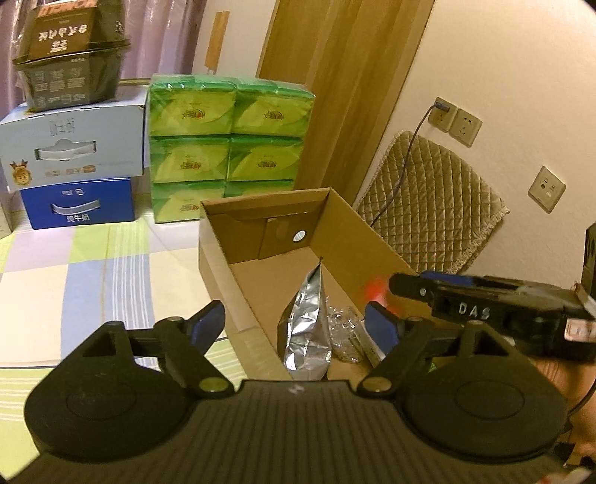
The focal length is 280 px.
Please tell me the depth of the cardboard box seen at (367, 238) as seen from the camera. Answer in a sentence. From where the picture was taken, the cardboard box seen at (367, 238) is about 0.394 m away.
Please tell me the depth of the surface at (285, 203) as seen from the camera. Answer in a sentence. From where the picture was taken, the surface at (285, 203) is about 0.404 m away.
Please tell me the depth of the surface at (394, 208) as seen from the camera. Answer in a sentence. From where the picture was taken, the surface at (394, 208) is about 0.833 m away.
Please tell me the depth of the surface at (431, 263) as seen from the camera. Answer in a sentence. From where the picture was taken, the surface at (431, 263) is about 0.726 m away.
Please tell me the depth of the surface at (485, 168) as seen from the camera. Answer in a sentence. From where the picture was taken, the surface at (485, 168) is about 0.619 m away.
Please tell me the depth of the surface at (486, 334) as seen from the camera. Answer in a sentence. From where the picture was taken, the surface at (486, 334) is about 0.077 m away.
